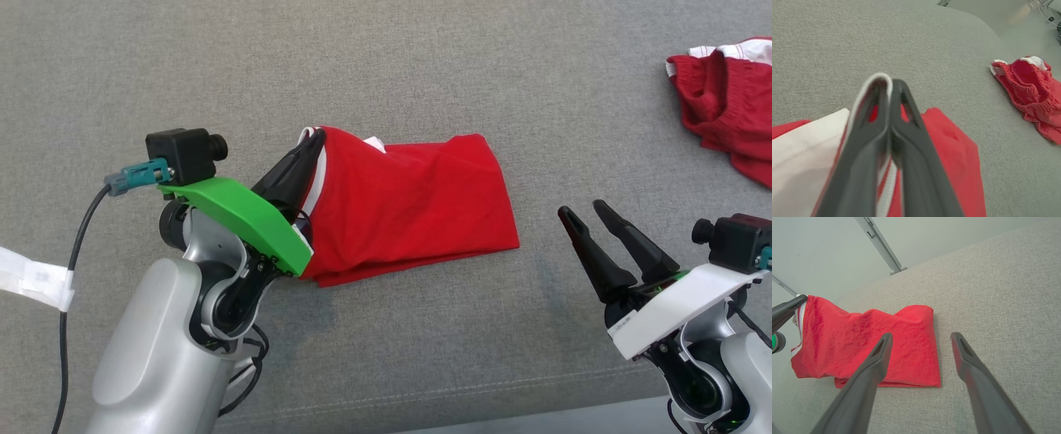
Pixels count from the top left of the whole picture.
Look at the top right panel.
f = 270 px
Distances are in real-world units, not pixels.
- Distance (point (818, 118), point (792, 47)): 7.4 cm
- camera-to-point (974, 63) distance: 46.4 cm
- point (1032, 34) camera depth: 235.1 cm
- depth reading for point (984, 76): 46.2 cm
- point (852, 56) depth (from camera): 27.6 cm
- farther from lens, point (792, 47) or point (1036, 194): point (1036, 194)
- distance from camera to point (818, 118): 21.0 cm
